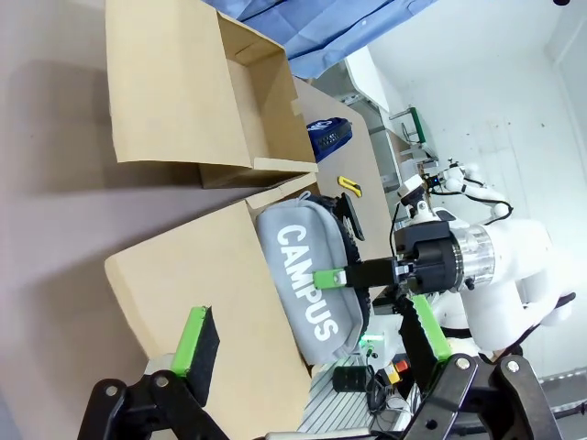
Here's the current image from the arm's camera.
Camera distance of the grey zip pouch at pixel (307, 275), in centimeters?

around 40.9 centimeters

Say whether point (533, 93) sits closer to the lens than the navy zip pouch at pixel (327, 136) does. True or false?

false

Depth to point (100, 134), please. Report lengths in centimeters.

around 31.1 centimeters

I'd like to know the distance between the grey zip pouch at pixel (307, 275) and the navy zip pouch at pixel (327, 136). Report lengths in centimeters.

around 34.2 centimeters

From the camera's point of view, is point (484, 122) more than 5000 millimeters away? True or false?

false

